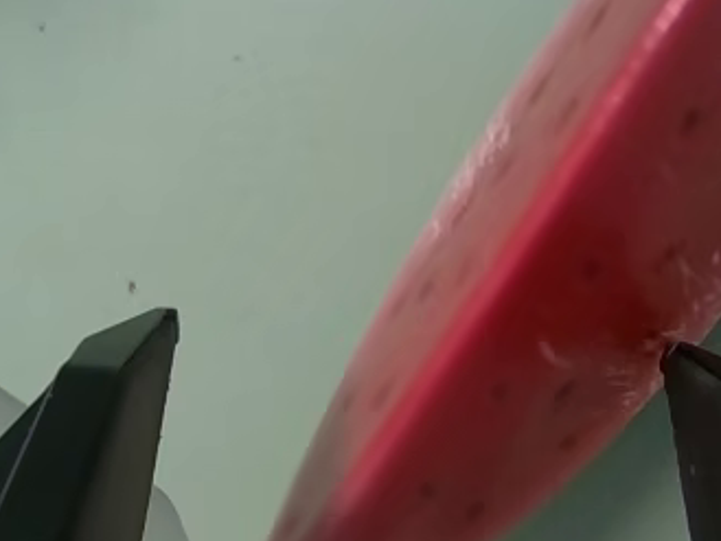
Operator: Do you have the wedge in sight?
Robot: yes
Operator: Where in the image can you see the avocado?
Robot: I don't see any avocado in this image.
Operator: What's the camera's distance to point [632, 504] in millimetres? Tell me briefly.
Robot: Close to 155mm.
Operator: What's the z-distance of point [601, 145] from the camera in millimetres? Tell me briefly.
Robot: 91mm from the camera.
